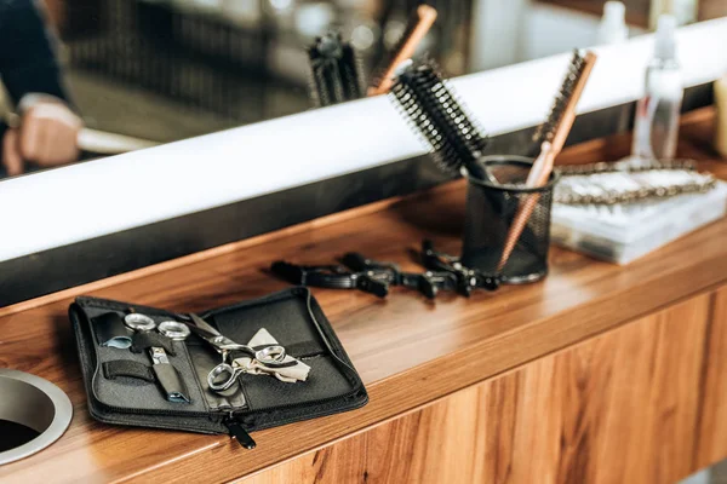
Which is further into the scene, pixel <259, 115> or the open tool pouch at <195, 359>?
Pixel <259, 115>
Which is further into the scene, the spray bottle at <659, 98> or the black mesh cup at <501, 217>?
The spray bottle
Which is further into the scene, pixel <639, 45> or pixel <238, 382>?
Pixel <639, 45>
